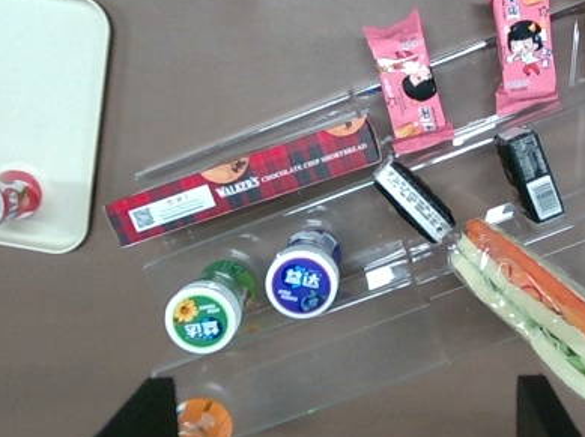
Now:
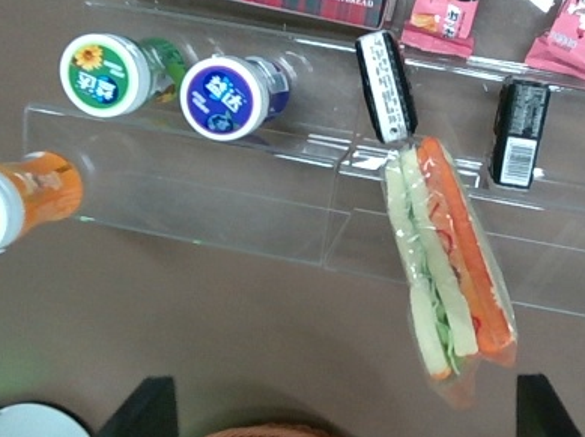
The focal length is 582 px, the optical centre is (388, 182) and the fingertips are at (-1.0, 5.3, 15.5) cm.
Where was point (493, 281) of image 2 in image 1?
out of view
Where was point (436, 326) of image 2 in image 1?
[568, 361]
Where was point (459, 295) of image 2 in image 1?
[570, 327]
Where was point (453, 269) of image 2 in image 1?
[553, 310]
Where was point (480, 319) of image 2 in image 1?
out of view
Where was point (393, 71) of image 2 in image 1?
[413, 187]
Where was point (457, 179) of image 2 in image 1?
[510, 238]
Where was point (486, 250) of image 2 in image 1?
[566, 280]
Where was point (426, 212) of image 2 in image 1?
[505, 279]
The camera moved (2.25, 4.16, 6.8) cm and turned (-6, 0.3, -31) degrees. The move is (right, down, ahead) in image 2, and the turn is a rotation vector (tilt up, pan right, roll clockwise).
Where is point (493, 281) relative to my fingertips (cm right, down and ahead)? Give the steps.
Match in image 1: out of view, so can't triangulate
Depth by eye: about 32.9 cm
Right of the camera = (x - centre x) * depth / focal length = (493 - 388) * 32.9 / 582 = 5.9 cm
Down from the camera = (y - centre y) * depth / focal length = (281 - 182) * 32.9 / 582 = 5.6 cm
From the fingertips = (right, down, depth) - fingertips = (5.9, 5.6, 32.9) - (-1.0, 5.3, 15.5) = (6.9, 0.3, 17.4) cm
Is that point where the fingertips would close? no
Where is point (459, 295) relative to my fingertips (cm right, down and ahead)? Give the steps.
Match in image 1: (570, 327)
Lens distortion: small
Corrected for the turn = (570, 327) rotated by (6, -0.3, 31) degrees = (480, 336)
Shift in y = 336 - 295 = 41 px
Pixels from centre = 336 - 182 = 154 px
Depth = (focal length * move down - pixels from centre * move ahead) / shift = (582 * 4.16 - 154 * 6.8) / 41 = (2421.12 - 1047.2) / 41 = 1373.92 / 41 = 33.5 cm
Right of the camera = (x - centre x) * depth / focal length = (459 - 388) * 33.5 / 582 = 4.1 cm
Down from the camera = (y - centre y) * depth / focal length = (295 - 182) * 33.5 / 582 = 6.5 cm
From the fingertips = (right, down, depth) - fingertips = (4.1, 6.5, 33.5) - (-1.0, 5.3, 15.5) = (5.1, 1.2, 18.0) cm
Is that point where the fingertips would close? no
